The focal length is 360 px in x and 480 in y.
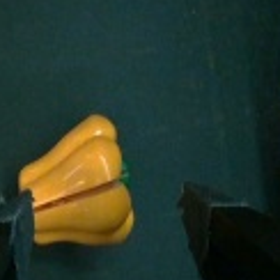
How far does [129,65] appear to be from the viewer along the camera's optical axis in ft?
0.783

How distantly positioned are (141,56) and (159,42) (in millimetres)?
15

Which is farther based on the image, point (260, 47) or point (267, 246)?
point (260, 47)

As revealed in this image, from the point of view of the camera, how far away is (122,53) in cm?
23.8

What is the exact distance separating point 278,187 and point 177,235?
77mm

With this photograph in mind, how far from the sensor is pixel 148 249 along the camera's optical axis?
9.31 inches

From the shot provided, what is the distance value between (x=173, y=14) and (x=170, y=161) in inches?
2.94

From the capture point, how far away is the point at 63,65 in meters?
0.225

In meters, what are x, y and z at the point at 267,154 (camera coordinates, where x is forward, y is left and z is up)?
(0.262, -0.087, -0.008)

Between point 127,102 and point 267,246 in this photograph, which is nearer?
point 267,246

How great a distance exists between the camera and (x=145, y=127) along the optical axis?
23.9 centimetres

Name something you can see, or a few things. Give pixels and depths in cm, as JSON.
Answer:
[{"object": "squash", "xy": [81, 182], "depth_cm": 19.1}]

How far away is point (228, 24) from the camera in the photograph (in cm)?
26.3

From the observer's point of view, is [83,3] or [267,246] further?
[83,3]

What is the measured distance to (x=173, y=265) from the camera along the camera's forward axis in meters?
0.241

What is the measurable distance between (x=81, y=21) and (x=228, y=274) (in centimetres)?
15.7

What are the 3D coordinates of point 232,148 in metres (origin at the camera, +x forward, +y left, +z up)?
(0.254, -0.062, -0.004)

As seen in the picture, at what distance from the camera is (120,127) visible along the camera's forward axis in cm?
23.5
